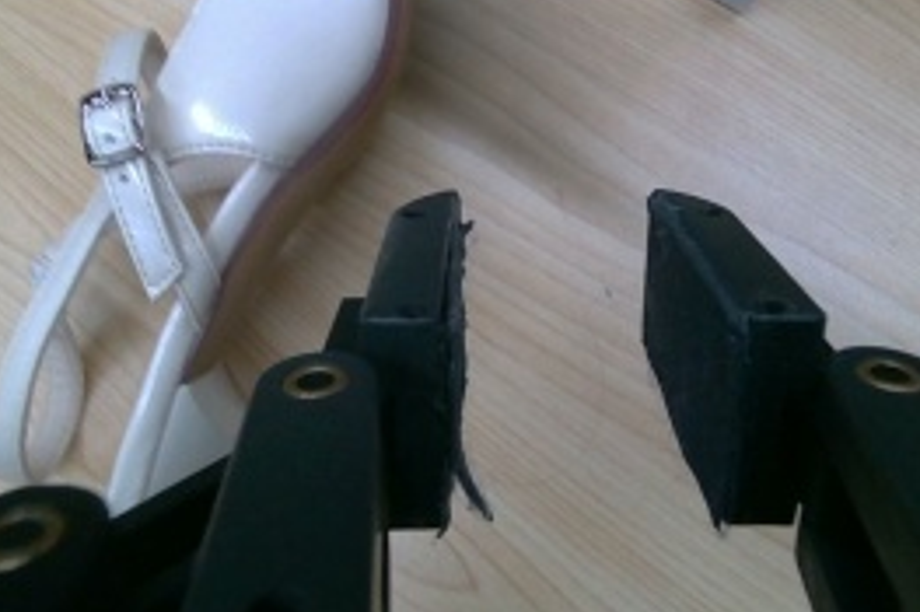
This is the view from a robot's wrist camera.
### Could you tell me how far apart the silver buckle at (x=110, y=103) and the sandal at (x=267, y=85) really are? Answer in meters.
0.032 meters

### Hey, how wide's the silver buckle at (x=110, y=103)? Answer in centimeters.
1.2 centimeters

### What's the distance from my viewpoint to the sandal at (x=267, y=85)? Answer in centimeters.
17.0 centimeters

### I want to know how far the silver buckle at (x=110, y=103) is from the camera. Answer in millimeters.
156 millimeters

